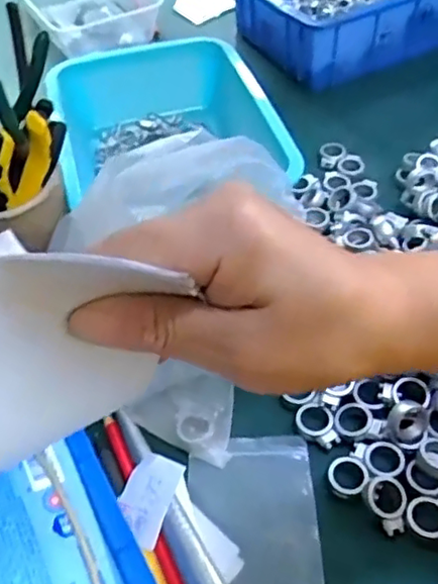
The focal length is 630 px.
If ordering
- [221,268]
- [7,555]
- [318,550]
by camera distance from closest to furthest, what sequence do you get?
[221,268] → [7,555] → [318,550]

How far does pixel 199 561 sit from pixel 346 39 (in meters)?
0.55

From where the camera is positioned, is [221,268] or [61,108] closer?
[221,268]

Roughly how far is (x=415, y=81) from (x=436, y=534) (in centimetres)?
49.8

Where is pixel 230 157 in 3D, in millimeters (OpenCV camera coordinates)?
(8, -91, 424)

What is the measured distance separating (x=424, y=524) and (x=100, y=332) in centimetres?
26.5

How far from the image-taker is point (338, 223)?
54.1 centimetres

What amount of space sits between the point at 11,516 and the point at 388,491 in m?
0.23

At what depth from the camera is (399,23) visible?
0.69 m

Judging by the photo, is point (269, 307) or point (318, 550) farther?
point (318, 550)

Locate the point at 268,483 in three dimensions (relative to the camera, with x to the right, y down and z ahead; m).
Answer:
(0.032, 0.121, 0.393)

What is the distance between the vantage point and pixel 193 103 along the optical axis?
0.68 metres

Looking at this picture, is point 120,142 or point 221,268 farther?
point 120,142

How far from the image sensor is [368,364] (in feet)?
0.71

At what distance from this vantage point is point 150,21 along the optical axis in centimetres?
81.0

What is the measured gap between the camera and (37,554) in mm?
292

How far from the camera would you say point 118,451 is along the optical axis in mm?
415

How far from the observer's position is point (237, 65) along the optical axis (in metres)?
0.64

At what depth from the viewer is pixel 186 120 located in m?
0.69

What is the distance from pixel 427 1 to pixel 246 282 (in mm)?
615

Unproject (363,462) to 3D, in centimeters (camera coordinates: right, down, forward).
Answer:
(9.4, 11.0, 40.3)

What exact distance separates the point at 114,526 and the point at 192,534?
0.253 feet

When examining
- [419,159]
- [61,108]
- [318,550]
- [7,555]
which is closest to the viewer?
[7,555]
